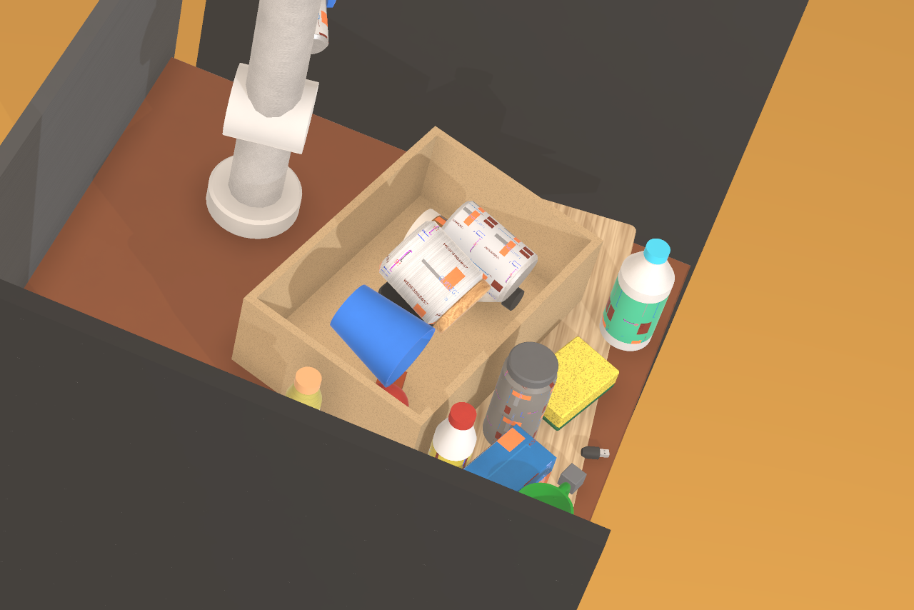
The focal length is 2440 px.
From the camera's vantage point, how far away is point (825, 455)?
414.3 centimetres

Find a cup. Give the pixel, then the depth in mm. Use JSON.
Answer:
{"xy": [381, 333], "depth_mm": 2807}

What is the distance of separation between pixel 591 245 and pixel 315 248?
0.341 m

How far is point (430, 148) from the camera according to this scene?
304.6 cm

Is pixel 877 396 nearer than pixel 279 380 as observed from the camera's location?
No

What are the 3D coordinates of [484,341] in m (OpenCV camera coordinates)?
(0.034, 0.044, 3.000)

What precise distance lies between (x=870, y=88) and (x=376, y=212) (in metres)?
1.947

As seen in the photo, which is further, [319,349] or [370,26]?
[370,26]

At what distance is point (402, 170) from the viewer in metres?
3.002

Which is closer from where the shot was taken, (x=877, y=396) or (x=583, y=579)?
(x=583, y=579)

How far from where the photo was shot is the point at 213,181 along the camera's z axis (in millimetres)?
3033

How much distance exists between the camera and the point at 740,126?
318.7cm

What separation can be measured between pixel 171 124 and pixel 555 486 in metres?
0.741

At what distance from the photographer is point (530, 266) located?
9.585 feet

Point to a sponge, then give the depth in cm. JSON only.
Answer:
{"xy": [578, 382], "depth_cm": 295.3}

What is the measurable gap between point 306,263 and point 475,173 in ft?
0.874

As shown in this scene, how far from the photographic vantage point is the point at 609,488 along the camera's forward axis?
4016 mm

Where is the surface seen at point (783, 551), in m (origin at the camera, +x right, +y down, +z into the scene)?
(0.536, 0.405, 4.004)

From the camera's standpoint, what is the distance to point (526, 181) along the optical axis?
11.147ft
